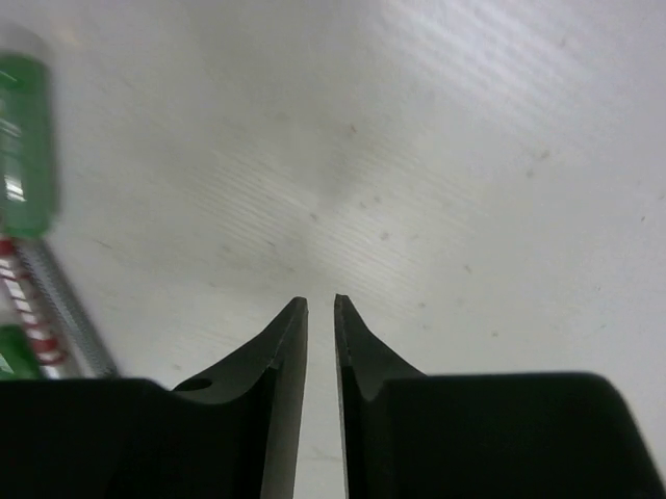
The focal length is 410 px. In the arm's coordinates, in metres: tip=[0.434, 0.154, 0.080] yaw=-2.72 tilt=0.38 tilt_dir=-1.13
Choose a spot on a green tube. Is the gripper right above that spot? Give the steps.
Green tube: at (26, 151)
Going straight down, the gripper lands at: (325, 243)
Offset right in the image ≈ -0.115 m
Offset up in the image ≈ 0.049 m
Image right, in the arm's axes = (cos(yaw), sin(yaw)) = (cos(-2.72), sin(-2.72)) = (-0.912, -0.409)
Image up, in the arm's axes = (-sin(yaw), cos(yaw)) = (0.409, -0.912)
Move = offset right × image right + offset up × image up = -0.115 × (-0.912, -0.409) + 0.049 × (0.409, -0.912) = (0.125, 0.002) m
New position = tip + move = (0.434, 0.154) + (0.125, 0.002) = (0.559, 0.156) m
Length of the move = √(0.125² + 0.002²) = 0.125 m
Lined up (within 0.02 m)? 0.125 ≥ 0.02, so no
